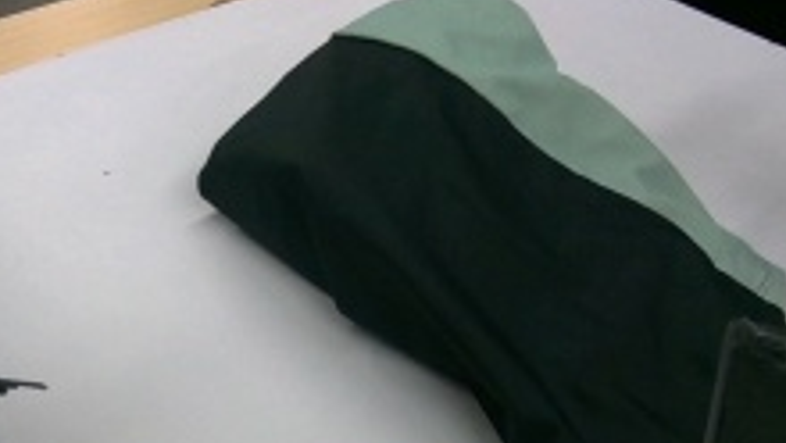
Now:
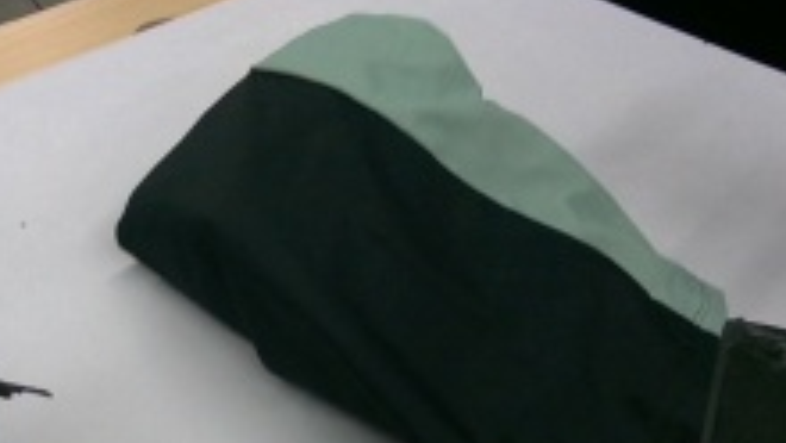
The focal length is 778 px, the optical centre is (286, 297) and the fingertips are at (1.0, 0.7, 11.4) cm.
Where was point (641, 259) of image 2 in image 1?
[706, 230]
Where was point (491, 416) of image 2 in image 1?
[559, 360]
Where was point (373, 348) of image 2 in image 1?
[449, 291]
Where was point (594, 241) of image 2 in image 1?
[662, 209]
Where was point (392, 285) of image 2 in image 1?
[468, 236]
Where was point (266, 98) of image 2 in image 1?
[349, 60]
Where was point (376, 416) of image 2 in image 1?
[446, 359]
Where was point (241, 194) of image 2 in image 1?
[324, 146]
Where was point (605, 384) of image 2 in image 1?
[670, 340]
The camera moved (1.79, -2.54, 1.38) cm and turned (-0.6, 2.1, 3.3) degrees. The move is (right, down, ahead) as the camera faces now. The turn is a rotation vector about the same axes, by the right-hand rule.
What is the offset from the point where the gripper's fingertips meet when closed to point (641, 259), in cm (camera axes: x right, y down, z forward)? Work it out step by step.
In image 1: (706, 230)
Lens distortion: small
Corrected for the turn = (706, 230) rotated by (0.6, -2.1, -3.3) degrees = (666, 200)
Disparity in y = 200 - 259 = -59 px
Pixels from centre = 200 - 297 = -97 px
Depth = (focal length * move down - pixels from centre * move ahead) / disparity = (778 * (-2.54) - (-97) * 1.38) / (-59) = (-1976.12 - (-133.86)) / (-59) = -1842.26 / (-59) = 31.2 cm
Right of the camera = (x - centre x) * depth / focal length = (641 - 286) * 31.2 / 778 = 14.2 cm
Down from the camera = (y - centre y) * depth / focal length = (259 - 297) * 31.2 / 778 = -1.5 cm
From the fingertips = (right, down, depth) - fingertips = (14.2, -1.5, 31.2) - (1.0, 0.7, 11.4) = (13.2, -2.2, 19.8) cm
Between the fingers? no
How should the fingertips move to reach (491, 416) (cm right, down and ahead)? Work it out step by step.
In image 1: (559, 360)
Lens distortion: small
Corrected for the turn = (559, 360) rotated by (0.6, -2.1, -3.3) degrees = (530, 336)
Disparity in y = 336 - 416 = -80 px
Pixels from centre = 336 - 297 = 39 px
Depth = (focal length * move down - pixels from centre * move ahead) / disparity = (778 * (-2.54) - 39 * 1.38) / (-80) = (-1976.12 - 53.82) / (-80) = -2029.94 / (-80) = 25.4 cm
Right of the camera = (x - centre x) * depth / focal length = (491 - 286) * 25.4 / 778 = 6.7 cm
Down from the camera = (y - centre y) * depth / focal length = (416 - 297) * 25.4 / 778 = 3.9 cm
From the fingertips = (right, down, depth) - fingertips = (6.7, 3.9, 25.4) - (1.0, 0.7, 11.4) = (5.7, 3.2, 14.0) cm
Between the fingers? no
